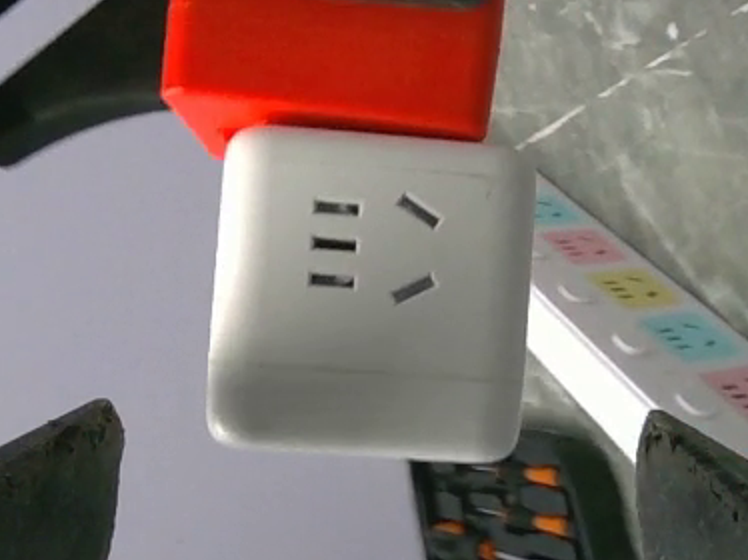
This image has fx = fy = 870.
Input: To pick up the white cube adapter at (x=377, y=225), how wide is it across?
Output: 55 mm
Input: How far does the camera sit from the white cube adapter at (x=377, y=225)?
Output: 150 mm
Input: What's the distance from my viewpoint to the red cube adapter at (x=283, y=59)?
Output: 151 mm
